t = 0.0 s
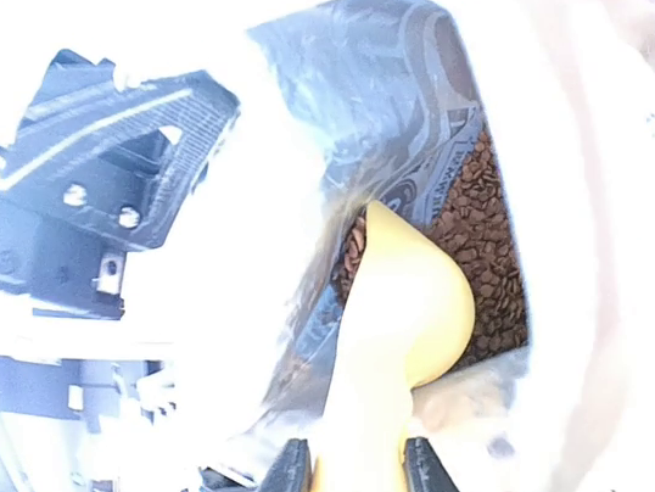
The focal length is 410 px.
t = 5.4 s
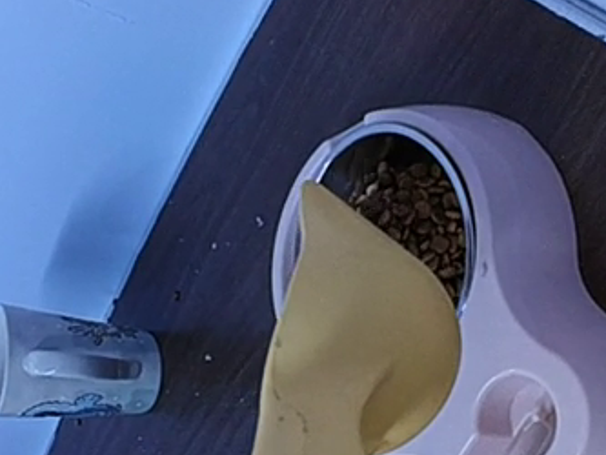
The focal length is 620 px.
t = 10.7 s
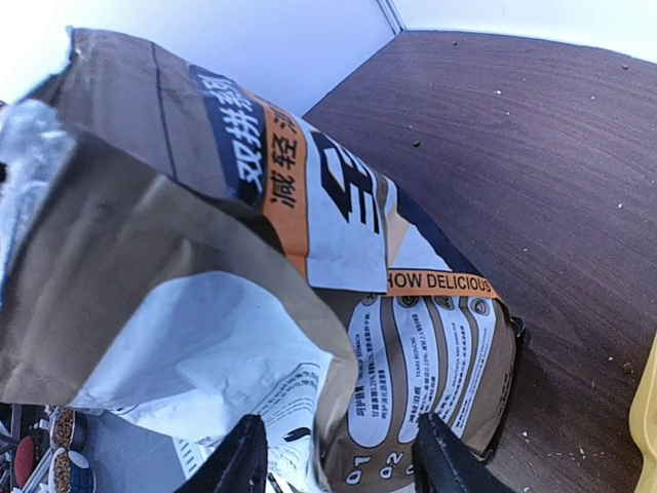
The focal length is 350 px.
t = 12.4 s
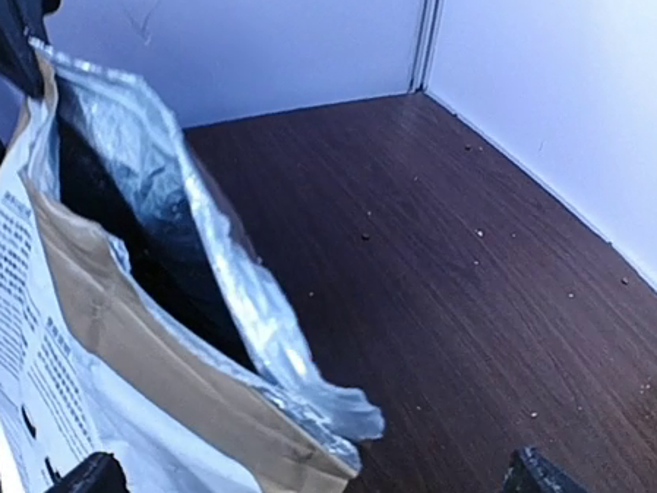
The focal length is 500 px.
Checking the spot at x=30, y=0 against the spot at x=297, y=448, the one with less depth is the spot at x=297, y=448.
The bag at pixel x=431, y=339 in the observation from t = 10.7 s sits 6.1 inches from the camera.
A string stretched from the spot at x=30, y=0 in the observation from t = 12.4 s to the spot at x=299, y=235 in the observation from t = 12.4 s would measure 16.3 inches.
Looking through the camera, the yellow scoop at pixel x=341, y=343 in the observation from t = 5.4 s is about 5.2 inches away.
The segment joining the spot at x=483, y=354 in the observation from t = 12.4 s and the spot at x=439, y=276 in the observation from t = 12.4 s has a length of 4.3 inches.
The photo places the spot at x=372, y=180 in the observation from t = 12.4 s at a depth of 26.1 inches.
